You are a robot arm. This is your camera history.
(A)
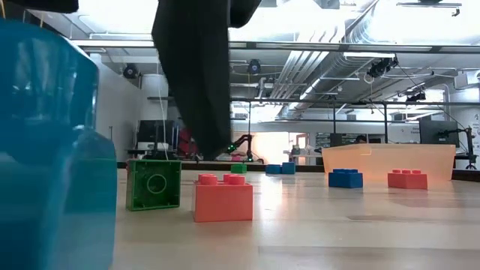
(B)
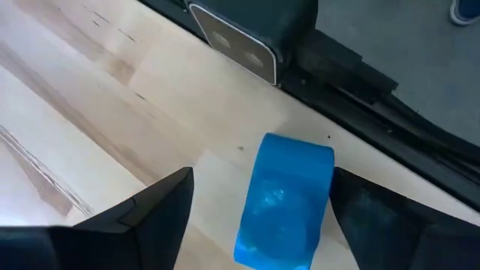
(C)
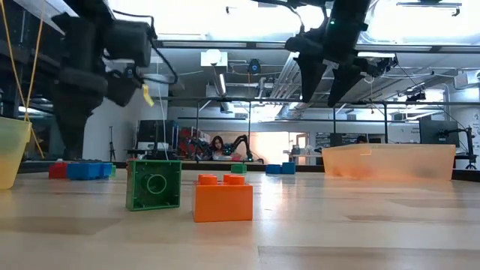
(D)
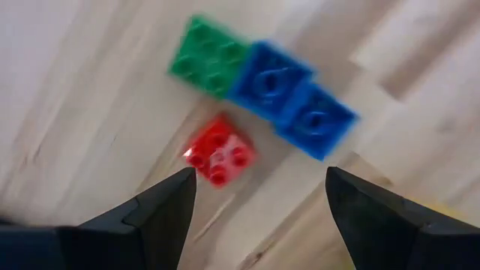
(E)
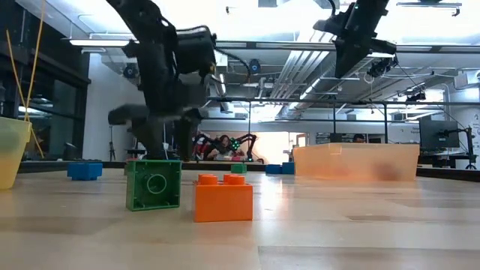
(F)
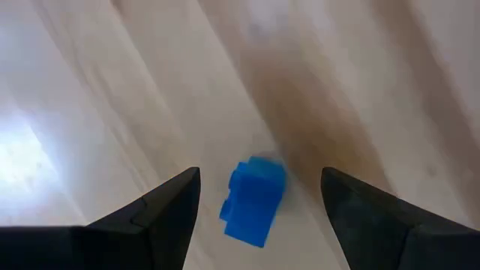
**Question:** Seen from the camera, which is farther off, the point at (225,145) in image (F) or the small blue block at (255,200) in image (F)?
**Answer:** The point at (225,145) in image (F).

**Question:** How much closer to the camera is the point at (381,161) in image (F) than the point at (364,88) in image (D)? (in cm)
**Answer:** 2.2 centimeters.

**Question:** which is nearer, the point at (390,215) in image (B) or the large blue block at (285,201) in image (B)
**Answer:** The point at (390,215) in image (B).

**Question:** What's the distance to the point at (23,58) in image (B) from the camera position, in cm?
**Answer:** 17.9 centimeters.

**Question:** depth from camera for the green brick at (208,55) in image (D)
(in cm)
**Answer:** 11.6 centimeters.

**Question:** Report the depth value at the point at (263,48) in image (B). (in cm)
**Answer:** 8.8 centimeters.

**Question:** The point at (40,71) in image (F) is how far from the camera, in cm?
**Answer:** 15.1 centimeters.

